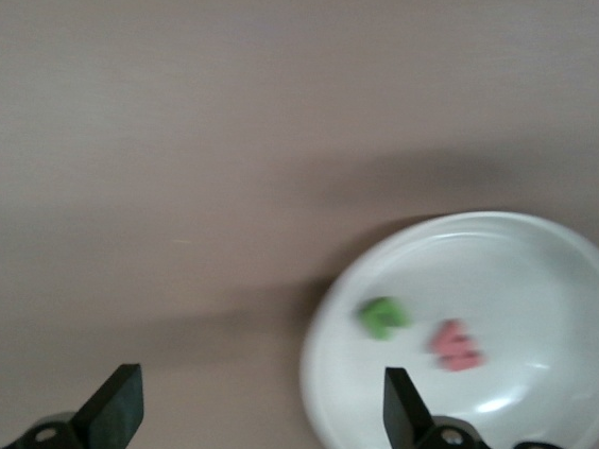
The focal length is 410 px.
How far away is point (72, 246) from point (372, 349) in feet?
0.657

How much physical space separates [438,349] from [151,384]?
19.2cm

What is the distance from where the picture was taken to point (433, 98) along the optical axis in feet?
0.779

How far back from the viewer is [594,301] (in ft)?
0.826

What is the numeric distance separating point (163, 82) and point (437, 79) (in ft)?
0.513

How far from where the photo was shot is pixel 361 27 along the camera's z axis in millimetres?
228

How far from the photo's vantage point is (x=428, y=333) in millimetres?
266

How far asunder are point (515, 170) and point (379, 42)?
111 millimetres

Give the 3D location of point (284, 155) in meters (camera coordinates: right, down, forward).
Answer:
(-0.009, -0.041, 0.243)

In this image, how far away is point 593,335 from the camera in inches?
10.19

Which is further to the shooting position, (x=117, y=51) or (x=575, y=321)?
(x=575, y=321)

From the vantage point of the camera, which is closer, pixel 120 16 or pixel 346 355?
pixel 120 16

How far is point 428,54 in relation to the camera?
0.232m

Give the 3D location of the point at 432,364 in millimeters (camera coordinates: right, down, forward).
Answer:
(88, 93, 271)

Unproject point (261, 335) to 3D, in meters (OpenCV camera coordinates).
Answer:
(-0.025, 0.073, 0.268)

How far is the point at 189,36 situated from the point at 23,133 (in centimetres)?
11.3

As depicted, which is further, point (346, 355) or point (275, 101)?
point (346, 355)

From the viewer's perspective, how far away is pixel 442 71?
234 mm

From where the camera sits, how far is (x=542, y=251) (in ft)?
0.807

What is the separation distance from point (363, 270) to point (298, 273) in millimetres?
42

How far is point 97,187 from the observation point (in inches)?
9.61
